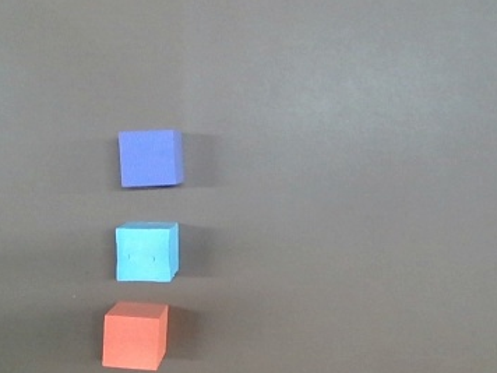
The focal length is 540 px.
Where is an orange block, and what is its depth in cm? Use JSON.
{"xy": [134, 324], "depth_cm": 60.6}
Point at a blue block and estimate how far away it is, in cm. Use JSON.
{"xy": [145, 243], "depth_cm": 60.1}
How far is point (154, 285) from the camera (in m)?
0.661
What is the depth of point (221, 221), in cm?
65.1
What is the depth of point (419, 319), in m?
0.661
